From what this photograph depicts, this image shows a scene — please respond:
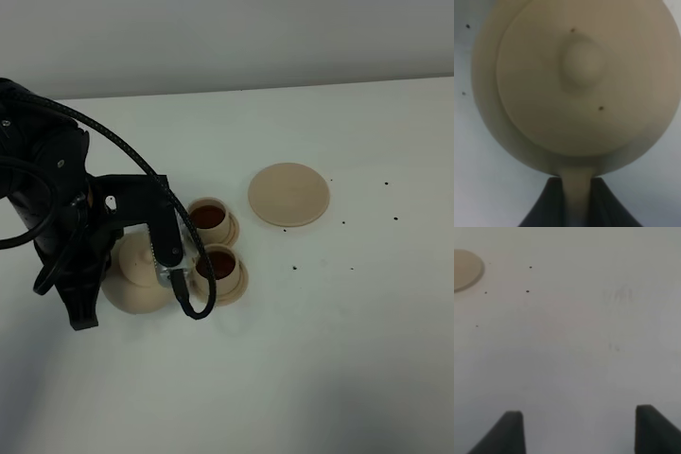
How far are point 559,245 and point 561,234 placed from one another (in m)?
0.033

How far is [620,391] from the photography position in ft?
0.930

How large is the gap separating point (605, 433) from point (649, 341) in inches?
4.82

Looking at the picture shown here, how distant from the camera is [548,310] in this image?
0.350 m

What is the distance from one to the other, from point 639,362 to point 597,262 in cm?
18.2

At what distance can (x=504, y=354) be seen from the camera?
1.025ft

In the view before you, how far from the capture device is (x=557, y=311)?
13.77 inches

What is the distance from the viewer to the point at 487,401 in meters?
0.280

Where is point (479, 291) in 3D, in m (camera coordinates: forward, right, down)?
(0.375, -0.125, -0.070)

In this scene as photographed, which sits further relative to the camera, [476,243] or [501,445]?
[476,243]

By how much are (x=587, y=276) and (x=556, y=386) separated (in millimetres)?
181

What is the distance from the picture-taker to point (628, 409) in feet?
0.894

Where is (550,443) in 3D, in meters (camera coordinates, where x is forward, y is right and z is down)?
(0.255, -0.016, 0.097)

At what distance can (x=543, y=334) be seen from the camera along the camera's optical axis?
328 millimetres

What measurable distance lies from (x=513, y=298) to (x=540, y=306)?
42 millimetres

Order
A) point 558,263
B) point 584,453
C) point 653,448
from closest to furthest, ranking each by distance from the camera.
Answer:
point 653,448 → point 584,453 → point 558,263

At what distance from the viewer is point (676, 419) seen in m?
0.266

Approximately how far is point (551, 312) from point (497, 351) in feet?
0.285

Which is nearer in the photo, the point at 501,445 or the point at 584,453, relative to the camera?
the point at 501,445

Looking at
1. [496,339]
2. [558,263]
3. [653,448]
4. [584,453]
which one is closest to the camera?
[653,448]

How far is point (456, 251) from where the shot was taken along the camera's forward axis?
0.408 meters

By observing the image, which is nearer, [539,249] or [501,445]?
[501,445]

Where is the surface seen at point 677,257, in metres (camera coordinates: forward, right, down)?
(0.410, 0.170, -0.129)
